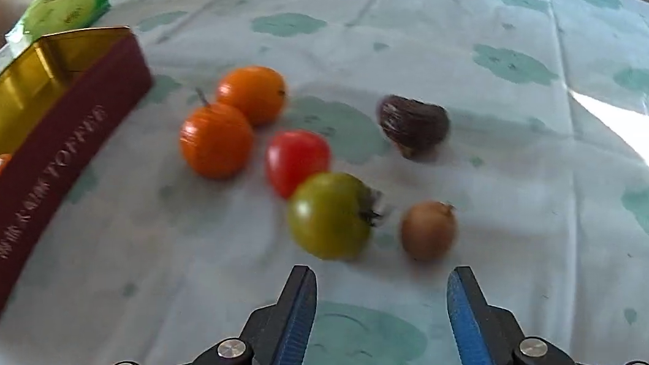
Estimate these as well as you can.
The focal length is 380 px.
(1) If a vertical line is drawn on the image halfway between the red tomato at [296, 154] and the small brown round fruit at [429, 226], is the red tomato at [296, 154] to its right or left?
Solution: left
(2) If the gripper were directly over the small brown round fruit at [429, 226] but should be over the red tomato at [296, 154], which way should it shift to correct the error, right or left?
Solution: left
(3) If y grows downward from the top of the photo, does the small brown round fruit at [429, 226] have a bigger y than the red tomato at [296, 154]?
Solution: yes
